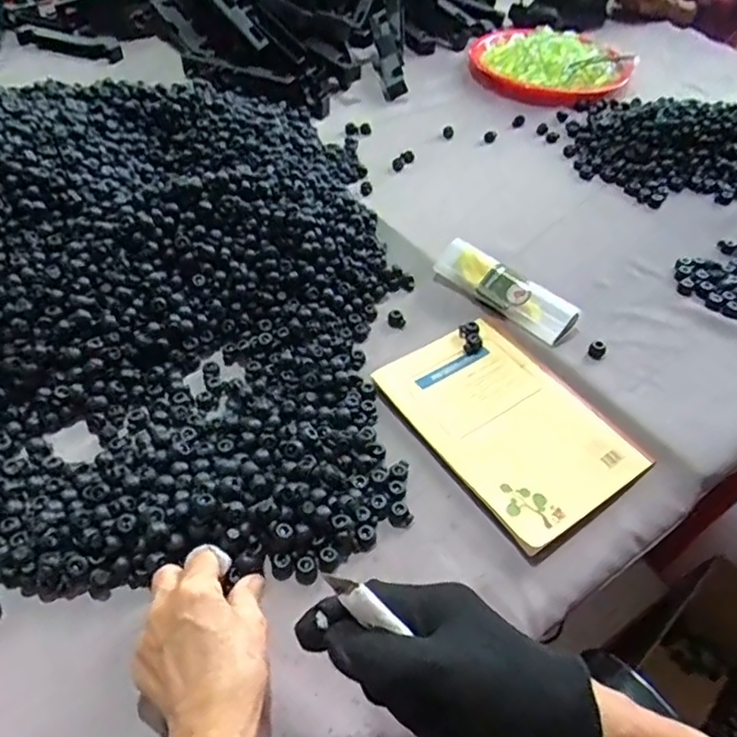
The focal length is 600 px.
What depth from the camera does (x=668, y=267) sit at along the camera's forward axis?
0.665 meters

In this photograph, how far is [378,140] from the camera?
2.748 feet

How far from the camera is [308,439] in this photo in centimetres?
48.1

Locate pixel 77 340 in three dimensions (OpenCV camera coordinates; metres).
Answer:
(-0.255, -0.025, 0.526)

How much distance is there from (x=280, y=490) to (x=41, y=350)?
0.834ft

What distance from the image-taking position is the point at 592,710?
26.3cm

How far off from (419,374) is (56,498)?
12.35 inches

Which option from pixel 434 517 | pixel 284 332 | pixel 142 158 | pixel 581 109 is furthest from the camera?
pixel 581 109

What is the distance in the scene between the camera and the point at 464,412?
1.726 ft

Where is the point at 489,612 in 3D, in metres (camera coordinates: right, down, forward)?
(0.059, 0.119, 0.294)

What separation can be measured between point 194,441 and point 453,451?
211mm

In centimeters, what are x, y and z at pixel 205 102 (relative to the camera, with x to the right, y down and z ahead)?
(-20.7, -33.8, 76.5)

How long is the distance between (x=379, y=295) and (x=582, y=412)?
0.237 meters

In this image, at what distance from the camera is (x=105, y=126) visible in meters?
0.748

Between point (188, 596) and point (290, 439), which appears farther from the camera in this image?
point (290, 439)

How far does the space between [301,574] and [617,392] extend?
0.317m

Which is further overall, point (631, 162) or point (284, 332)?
point (631, 162)

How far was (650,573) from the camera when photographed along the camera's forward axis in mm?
854

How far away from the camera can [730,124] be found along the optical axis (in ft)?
2.637

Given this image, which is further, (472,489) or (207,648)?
(472,489)

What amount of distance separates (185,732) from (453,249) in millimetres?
491

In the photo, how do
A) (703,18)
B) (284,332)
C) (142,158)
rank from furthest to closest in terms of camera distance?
(703,18)
(142,158)
(284,332)

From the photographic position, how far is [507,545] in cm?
45.1
